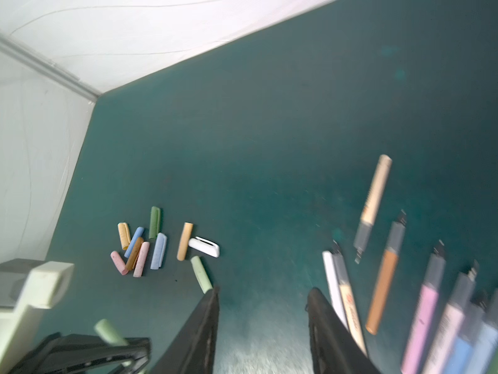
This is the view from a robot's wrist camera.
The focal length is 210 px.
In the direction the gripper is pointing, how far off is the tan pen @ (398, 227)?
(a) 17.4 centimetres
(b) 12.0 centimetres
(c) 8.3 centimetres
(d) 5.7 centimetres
b
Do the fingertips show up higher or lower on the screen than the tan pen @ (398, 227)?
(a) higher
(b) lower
b
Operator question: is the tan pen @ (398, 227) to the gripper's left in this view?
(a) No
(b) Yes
a
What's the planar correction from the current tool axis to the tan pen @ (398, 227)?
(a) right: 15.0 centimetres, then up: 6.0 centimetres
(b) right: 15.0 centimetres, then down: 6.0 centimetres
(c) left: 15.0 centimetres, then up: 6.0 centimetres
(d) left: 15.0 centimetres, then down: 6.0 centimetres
b
